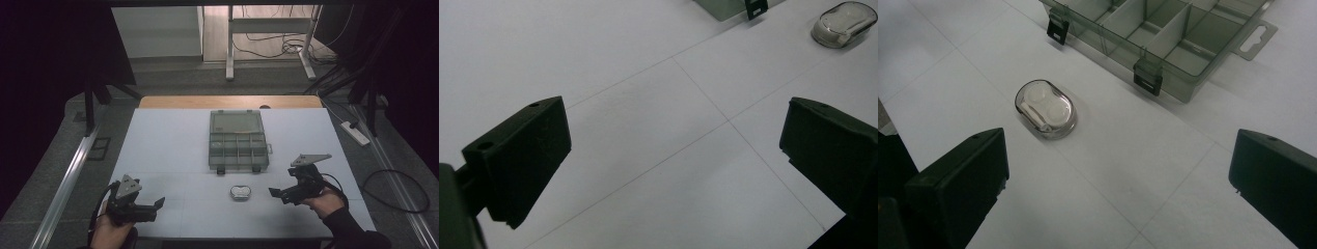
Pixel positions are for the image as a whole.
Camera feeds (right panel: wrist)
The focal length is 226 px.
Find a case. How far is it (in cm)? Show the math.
Pixel: (1046, 109)
Endpoints: (1030, 124), (1063, 93)
Size in the image = sqrt((1063 - 1030)^2 + (124 - 93)^2) = 45 px
Actual size: about 4.0 cm
Distance from the camera = focal length * actual size / size in the image = 226 * 4.0 / 45 = 20.1 cm
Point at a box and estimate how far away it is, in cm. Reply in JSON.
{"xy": [1167, 42], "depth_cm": 20.5}
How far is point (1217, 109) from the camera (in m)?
0.192
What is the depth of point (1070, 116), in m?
0.195
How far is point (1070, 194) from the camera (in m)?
0.182
